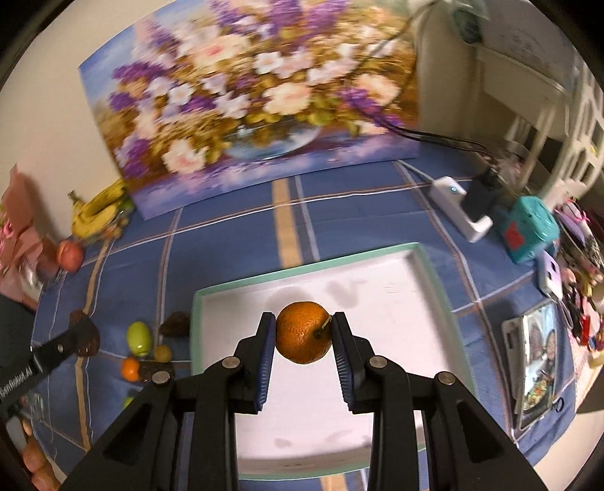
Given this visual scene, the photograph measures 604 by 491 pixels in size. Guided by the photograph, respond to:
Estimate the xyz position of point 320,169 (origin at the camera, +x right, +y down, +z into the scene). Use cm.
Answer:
(3.6, -16.1, 39.6)

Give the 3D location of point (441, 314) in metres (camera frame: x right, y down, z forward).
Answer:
(0.162, 0.063, 0.226)

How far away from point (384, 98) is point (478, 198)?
223 millimetres

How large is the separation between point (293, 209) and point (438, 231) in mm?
224

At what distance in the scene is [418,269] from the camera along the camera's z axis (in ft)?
0.87

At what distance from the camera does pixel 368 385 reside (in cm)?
6.8

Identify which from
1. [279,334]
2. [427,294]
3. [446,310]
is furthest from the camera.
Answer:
[427,294]

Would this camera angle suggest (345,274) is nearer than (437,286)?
No

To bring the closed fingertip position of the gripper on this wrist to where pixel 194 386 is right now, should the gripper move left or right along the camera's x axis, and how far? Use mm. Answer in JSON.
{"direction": "left", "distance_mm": 39}

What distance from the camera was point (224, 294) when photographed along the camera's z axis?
0.28 metres

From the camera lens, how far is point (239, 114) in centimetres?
30.6

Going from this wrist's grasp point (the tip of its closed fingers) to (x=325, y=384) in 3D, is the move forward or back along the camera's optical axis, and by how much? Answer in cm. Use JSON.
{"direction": "forward", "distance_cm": 9.0}

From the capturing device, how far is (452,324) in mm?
208

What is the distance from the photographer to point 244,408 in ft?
0.20

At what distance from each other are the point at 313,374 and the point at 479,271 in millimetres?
260

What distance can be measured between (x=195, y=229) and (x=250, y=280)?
16.8cm

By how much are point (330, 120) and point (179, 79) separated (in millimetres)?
259

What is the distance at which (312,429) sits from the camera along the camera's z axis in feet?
0.64

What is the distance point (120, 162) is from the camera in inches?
12.28

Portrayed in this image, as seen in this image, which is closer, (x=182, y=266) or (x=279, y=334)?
(x=279, y=334)

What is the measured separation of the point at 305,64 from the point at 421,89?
0.905ft

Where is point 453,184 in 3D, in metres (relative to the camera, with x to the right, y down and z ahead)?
(0.250, -0.122, 0.306)

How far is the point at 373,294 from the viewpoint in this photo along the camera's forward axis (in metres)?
0.26

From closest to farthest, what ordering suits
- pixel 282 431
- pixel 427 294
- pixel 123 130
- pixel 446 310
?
pixel 282 431
pixel 446 310
pixel 427 294
pixel 123 130

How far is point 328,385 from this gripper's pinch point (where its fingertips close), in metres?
0.13

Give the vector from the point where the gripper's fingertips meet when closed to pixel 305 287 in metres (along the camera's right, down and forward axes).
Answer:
(0.004, -0.002, 0.152)
